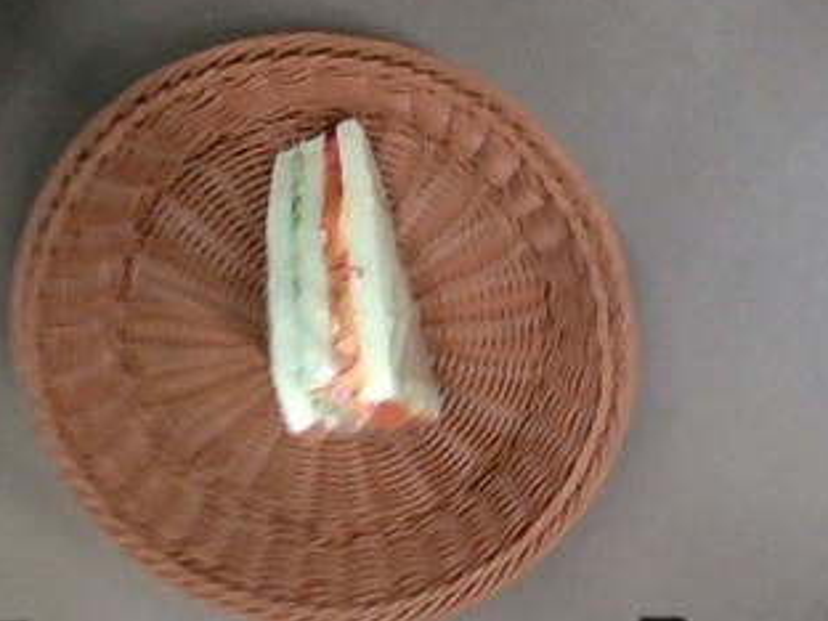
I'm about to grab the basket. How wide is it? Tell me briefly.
Best guess: 0.294 metres.
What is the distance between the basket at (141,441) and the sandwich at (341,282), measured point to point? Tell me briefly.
Close to 0.172 metres.
